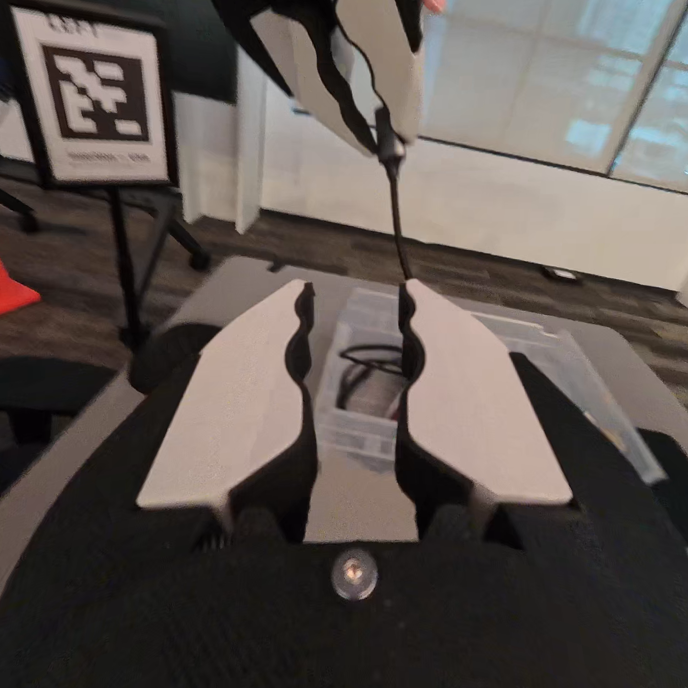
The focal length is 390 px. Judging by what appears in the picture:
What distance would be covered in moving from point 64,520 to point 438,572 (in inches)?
2.24

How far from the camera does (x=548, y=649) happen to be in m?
0.047

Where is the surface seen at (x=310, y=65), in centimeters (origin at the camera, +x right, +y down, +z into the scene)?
(-1.6, -13.8, 17.7)

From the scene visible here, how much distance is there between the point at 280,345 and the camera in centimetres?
9.8

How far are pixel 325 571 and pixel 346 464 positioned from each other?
0.333m

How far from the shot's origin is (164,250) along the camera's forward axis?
2.201 m

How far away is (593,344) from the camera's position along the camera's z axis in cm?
66.4

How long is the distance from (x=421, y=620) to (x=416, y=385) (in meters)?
0.044

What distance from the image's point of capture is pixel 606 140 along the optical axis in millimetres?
2406

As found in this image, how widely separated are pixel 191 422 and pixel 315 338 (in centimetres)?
48.2

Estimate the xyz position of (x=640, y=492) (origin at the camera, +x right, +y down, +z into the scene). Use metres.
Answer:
(0.049, 0.024, 0.065)

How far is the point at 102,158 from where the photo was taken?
74.4 centimetres

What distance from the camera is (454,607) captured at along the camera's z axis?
0.050 metres

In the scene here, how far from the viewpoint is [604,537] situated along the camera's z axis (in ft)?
0.196

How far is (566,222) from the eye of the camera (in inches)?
105.67

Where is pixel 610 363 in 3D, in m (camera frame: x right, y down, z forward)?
(0.446, 0.027, 0.627)
